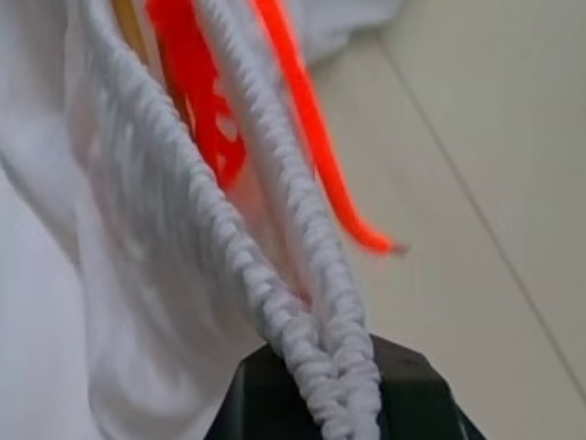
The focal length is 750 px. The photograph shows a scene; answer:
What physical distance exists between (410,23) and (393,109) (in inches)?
2.20

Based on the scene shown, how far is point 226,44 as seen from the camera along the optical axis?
117mm

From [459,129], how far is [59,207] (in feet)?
0.61

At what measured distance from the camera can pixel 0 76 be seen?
241 mm

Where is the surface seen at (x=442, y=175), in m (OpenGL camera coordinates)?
(0.061, 0.018, -0.313)

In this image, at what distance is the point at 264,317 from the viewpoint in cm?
7.6

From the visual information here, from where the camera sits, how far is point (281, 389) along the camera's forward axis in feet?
0.23

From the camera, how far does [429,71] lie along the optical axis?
1.125ft

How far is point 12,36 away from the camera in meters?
0.25

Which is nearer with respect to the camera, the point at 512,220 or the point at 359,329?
the point at 359,329

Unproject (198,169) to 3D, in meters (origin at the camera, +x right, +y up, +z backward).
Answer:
(-0.012, 0.006, -0.098)

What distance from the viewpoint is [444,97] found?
0.34 metres

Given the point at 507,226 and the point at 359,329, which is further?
the point at 507,226

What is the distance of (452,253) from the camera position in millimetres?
293

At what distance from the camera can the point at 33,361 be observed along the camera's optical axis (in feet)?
0.65

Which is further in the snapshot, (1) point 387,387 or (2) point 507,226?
(2) point 507,226

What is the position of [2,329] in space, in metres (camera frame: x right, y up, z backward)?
(-0.080, -0.030, -0.199)

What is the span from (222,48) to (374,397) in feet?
0.22

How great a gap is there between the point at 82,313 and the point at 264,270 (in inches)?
5.30
